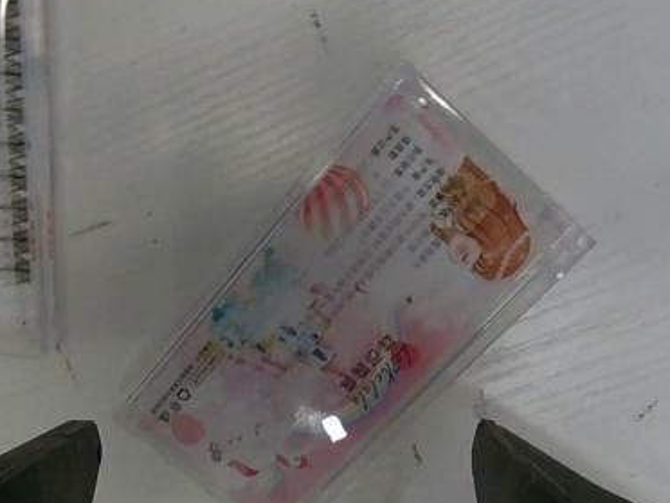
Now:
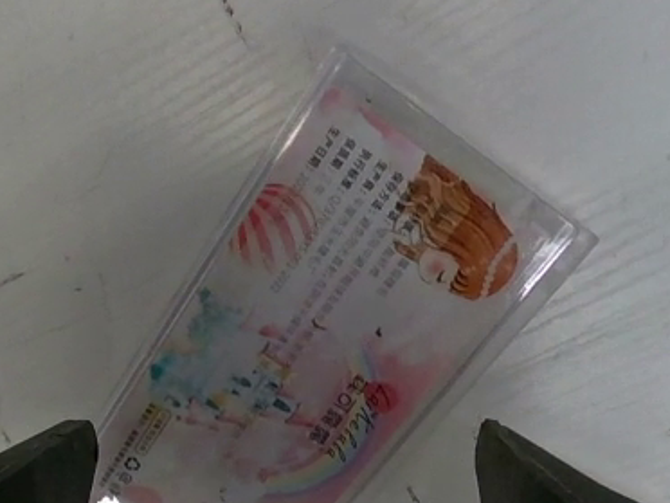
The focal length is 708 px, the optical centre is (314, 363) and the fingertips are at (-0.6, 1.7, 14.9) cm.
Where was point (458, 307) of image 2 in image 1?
[476, 285]
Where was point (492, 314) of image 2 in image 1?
[503, 295]
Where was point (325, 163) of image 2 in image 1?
[383, 153]
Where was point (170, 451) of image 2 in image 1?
[218, 386]
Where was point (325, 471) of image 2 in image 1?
[348, 416]
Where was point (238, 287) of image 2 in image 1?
[297, 249]
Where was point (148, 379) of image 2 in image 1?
[209, 320]
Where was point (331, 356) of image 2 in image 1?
[367, 316]
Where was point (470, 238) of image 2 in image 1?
[493, 228]
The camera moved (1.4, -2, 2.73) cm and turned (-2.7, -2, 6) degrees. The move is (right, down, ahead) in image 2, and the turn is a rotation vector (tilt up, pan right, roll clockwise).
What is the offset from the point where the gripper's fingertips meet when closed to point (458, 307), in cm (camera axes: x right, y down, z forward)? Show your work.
Match in image 1: (476, 285)
Lens distortion: small
Corrected for the turn = (476, 285) rotated by (2.7, 2, -6) degrees = (492, 232)
Parallax in y = 232 - 307 = -75 px
Pixels from centre = 232 - 363 = -131 px
Depth = (focal length × move down - pixels from centre × move ahead) / parallax = (708 × (-2) - (-131) × 2.73) / (-75) = (-1416 - (-357.63)) / (-75) = -1058.37 / (-75) = 14.1 cm
Right of the camera = (x - centre x) × depth / focal length = (458 - 314) × 14.1 / 708 = 2.9 cm
Down from the camera = (y - centre y) × depth / focal length = (307 - 363) × 14.1 / 708 = -1.1 cm
From the fingertips = (right, down, depth) - fingertips = (2.9, -1.1, 14.1) - (-0.6, 1.7, 14.9) = (3.5, -2.8, -0.8) cm
If I closed now, would that point be between the fingertips? no
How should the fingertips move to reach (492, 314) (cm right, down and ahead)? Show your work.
Match in image 1: (503, 295)
Lens distortion: small
Corrected for the turn = (503, 295) rotated by (2.7, 2, -6) degrees = (521, 239)
Parallax in y = 239 - 314 = -75 px
Pixels from centre = 239 - 363 = -124 px
Depth = (focal length × move down - pixels from centre × move ahead) / parallax = (708 × (-2) - (-124) × 2.73) / (-75) = (-1416 - (-338.52)) / (-75) = -1077.48 / (-75) = 14.4 cm
Right of the camera = (x - centre x) × depth / focal length = (492 - 314) × 14.4 / 708 = 3.6 cm
Down from the camera = (y - centre y) × depth / focal length = (314 - 363) × 14.4 / 708 = -1.0 cm
From the fingertips = (right, down, depth) - fingertips = (3.6, -1.0, 14.4) - (-0.6, 1.7, 14.9) = (4.2, -2.7, -0.5) cm
If I closed now, would that point be between the fingertips? no
